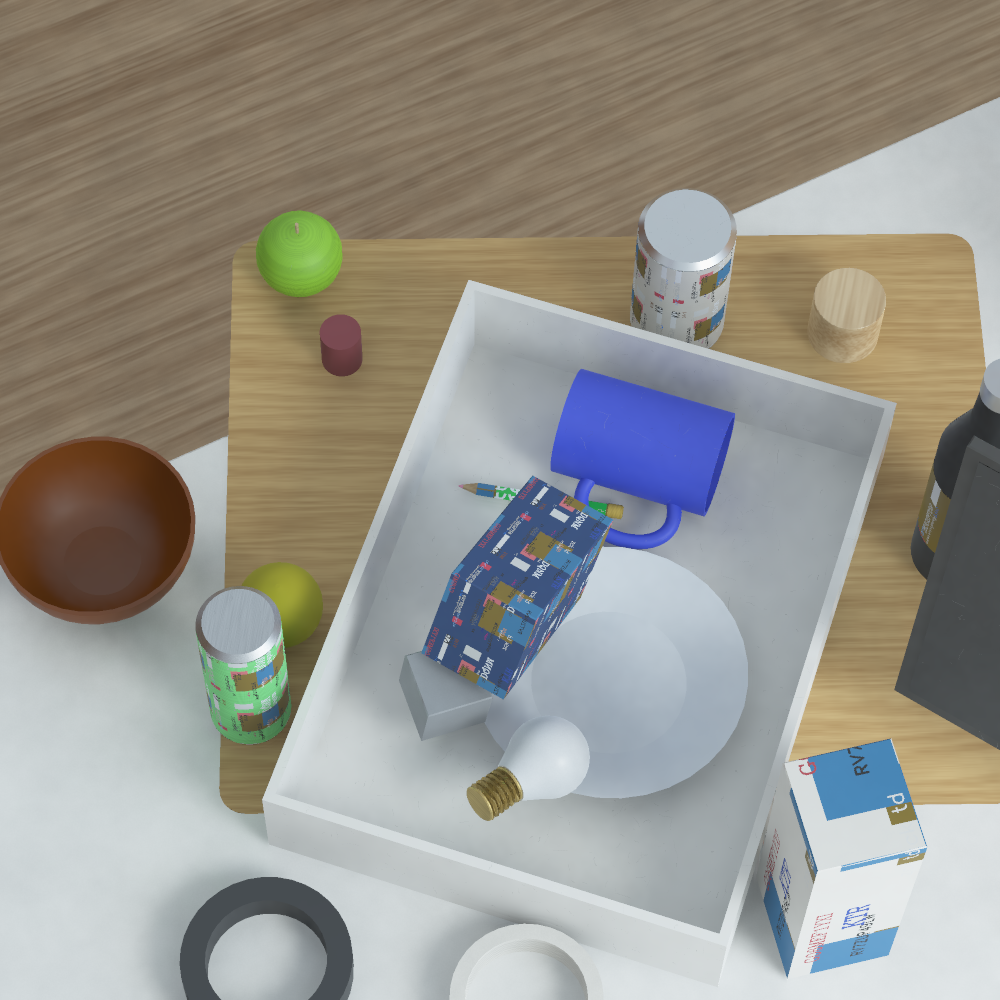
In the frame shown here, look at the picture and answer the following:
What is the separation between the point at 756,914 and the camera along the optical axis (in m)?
1.959

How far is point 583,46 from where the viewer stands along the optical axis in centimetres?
307.9

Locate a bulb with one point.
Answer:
(533,767)

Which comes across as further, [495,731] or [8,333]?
[8,333]

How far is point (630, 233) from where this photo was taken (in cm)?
297.6

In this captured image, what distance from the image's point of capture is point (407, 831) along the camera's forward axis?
1.979 m

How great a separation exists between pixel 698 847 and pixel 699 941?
11.0 centimetres

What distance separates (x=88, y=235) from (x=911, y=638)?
1.322 meters

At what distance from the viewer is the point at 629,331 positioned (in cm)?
207.2

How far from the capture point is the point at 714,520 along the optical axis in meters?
2.087

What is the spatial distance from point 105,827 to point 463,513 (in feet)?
1.057

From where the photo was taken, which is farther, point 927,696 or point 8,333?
point 8,333

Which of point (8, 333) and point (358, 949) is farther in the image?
point (8, 333)

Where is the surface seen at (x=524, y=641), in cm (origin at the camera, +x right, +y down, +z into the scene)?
(1.5, 8.7, 190.1)

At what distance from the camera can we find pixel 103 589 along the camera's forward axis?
2.057m

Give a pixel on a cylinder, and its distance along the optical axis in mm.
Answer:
(846, 315), 2113 mm

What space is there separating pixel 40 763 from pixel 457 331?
39.8cm

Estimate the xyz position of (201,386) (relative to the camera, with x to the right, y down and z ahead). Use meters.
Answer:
(-0.280, -0.106, 2.892)

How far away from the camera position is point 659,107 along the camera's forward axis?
9.991ft
